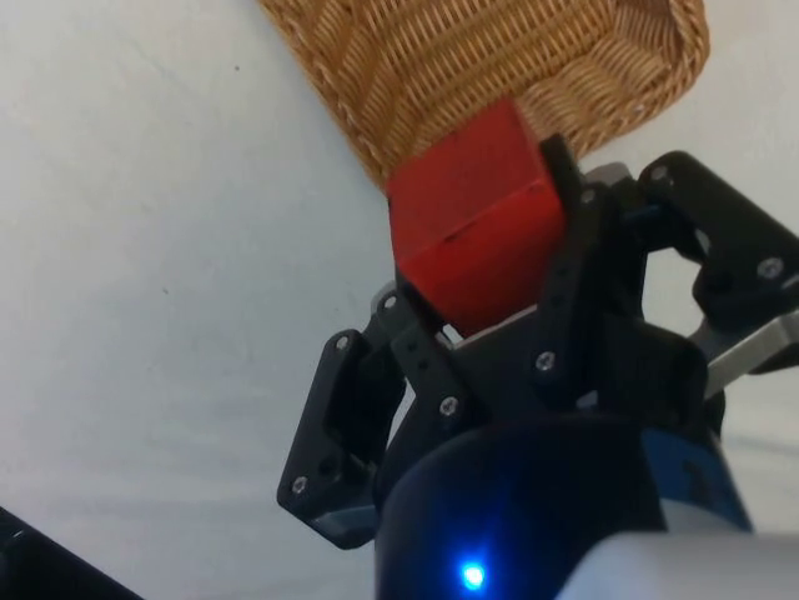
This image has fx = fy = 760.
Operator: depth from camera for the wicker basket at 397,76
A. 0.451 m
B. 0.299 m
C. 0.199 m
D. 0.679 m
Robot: A
